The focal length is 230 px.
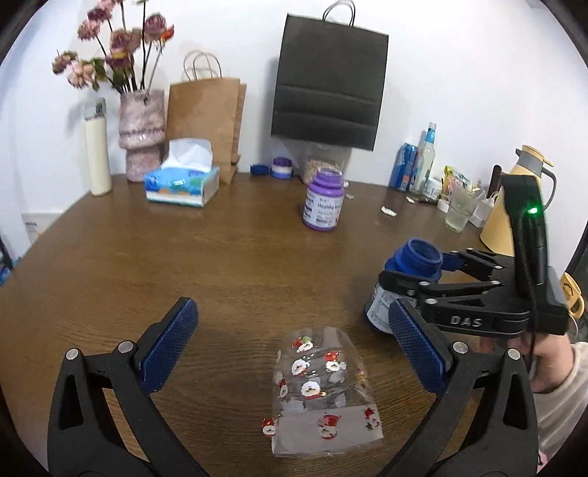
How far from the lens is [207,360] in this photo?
16.8 cm

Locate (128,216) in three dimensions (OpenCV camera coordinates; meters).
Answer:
(-0.305, -0.034, 0.341)

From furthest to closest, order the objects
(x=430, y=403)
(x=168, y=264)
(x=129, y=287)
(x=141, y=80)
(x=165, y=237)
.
(x=141, y=80) > (x=165, y=237) > (x=168, y=264) > (x=129, y=287) > (x=430, y=403)

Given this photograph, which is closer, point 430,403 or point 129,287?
point 430,403

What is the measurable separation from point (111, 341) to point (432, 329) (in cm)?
25.6

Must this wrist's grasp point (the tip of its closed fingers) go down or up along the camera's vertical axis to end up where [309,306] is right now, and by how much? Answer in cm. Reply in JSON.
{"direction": "down", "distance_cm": 4.6}

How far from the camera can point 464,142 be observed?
2.154 feet

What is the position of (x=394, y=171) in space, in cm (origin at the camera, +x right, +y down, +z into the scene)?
(34.6, -21.4, 69.7)

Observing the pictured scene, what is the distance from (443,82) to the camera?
0.527 m

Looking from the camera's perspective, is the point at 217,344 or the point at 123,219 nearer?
the point at 217,344

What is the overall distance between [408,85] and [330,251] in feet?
2.049

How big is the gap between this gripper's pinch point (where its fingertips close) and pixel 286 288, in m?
0.135

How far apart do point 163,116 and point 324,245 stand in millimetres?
500

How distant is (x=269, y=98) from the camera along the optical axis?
0.525 m

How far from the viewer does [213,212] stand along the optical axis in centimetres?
39.3

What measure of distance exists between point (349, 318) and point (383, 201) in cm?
43.6

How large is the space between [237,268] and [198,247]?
0.235 feet

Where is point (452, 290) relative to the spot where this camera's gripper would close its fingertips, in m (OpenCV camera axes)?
(0.119, 0.007, 0.003)

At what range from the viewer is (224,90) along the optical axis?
44.0 cm

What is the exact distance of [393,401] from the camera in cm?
14.8

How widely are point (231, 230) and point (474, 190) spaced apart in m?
0.814

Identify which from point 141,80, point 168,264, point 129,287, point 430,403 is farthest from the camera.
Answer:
point 141,80

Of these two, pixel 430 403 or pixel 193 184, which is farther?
pixel 193 184

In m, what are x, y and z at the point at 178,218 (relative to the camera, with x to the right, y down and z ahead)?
(-0.199, -0.028, 0.360)

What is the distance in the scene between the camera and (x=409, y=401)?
14.6cm

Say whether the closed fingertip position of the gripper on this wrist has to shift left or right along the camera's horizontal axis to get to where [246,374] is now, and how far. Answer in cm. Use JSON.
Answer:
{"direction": "left", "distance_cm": 3.9}

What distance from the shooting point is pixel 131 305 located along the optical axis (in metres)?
0.194
